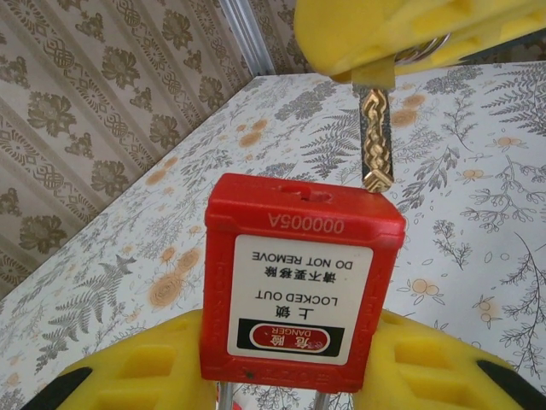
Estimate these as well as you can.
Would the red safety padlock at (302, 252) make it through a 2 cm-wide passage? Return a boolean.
false

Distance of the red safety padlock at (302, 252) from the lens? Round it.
6 cm

